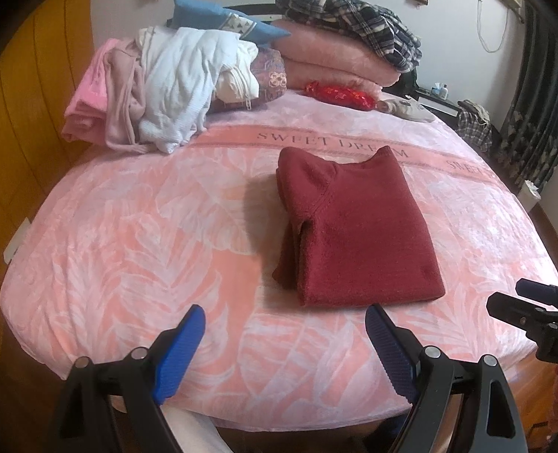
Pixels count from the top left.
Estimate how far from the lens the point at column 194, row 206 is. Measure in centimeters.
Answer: about 39.3 cm
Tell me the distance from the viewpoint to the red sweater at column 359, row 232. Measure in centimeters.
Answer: about 29.6 cm
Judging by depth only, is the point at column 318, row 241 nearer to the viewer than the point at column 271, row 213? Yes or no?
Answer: yes
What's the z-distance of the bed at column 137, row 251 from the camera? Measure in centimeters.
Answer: about 32.5 cm
